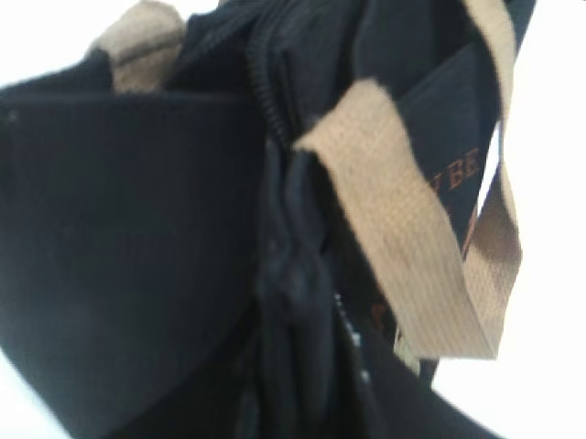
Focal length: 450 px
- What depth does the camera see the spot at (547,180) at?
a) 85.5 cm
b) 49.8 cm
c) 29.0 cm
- c
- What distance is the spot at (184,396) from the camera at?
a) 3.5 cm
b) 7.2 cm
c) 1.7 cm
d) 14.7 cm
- b
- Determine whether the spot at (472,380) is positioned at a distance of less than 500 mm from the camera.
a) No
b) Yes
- b
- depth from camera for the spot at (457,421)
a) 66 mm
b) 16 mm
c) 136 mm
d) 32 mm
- a
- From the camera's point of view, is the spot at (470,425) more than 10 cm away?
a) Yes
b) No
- b
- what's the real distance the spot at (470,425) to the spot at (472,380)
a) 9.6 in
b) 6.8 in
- b
